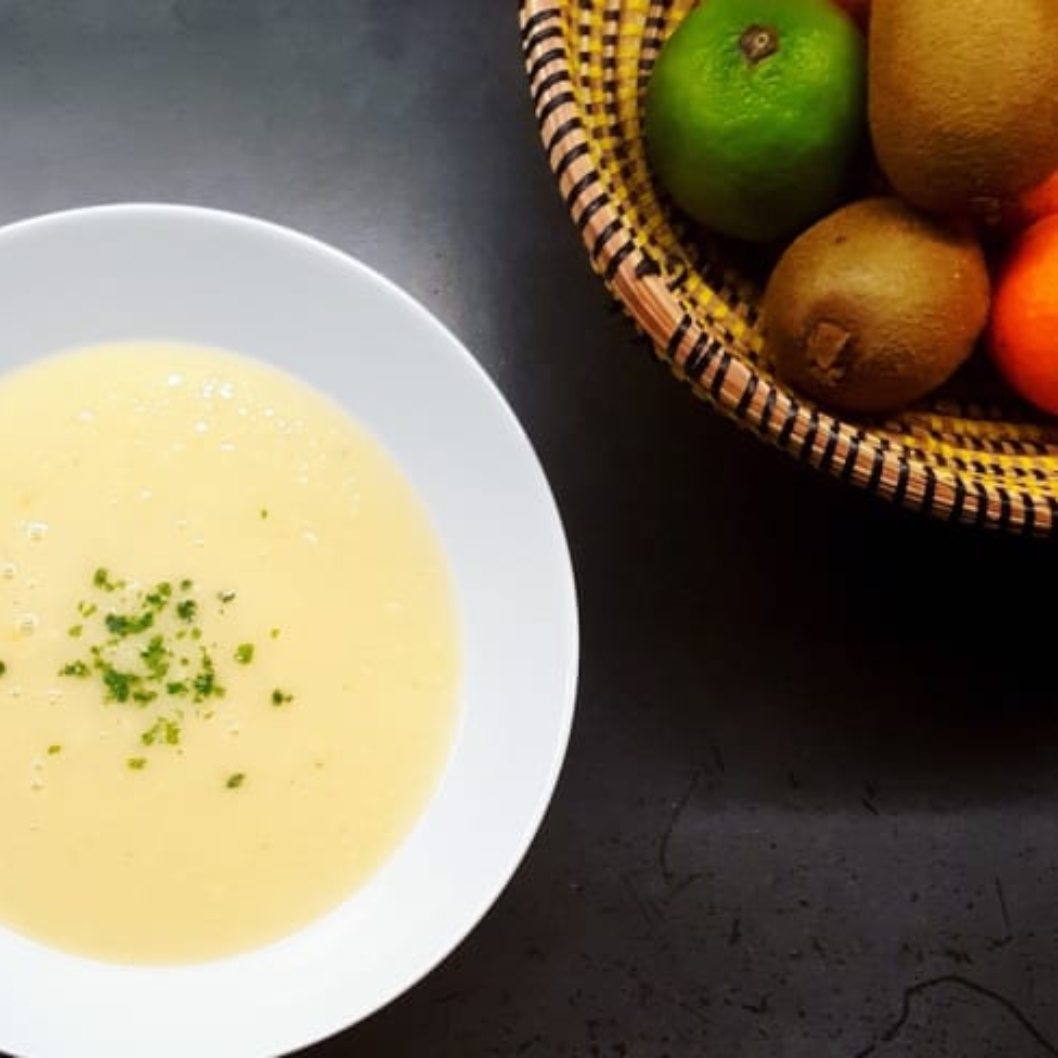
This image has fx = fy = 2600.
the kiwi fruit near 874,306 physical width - 4.9 centimeters
